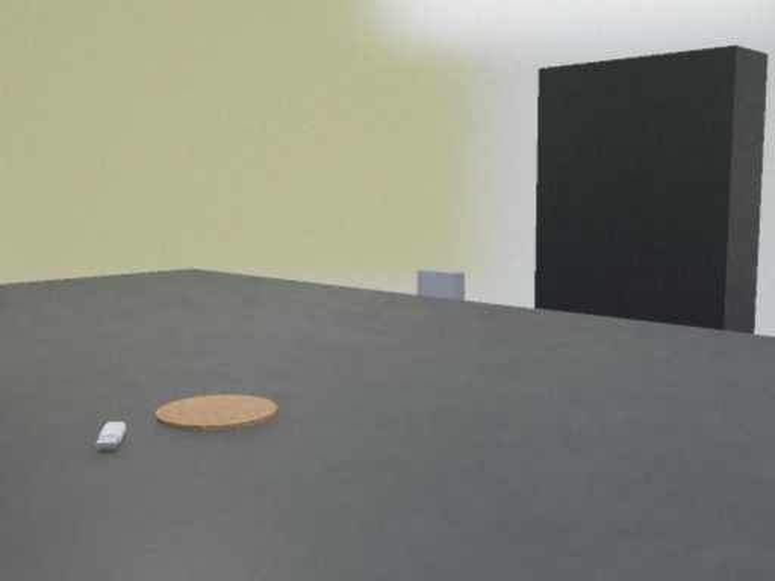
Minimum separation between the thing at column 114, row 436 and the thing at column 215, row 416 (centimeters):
2.8
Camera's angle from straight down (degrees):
83
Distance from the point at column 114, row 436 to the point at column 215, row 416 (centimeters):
8.1
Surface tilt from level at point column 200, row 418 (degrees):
1
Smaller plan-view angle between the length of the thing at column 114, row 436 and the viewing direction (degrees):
9
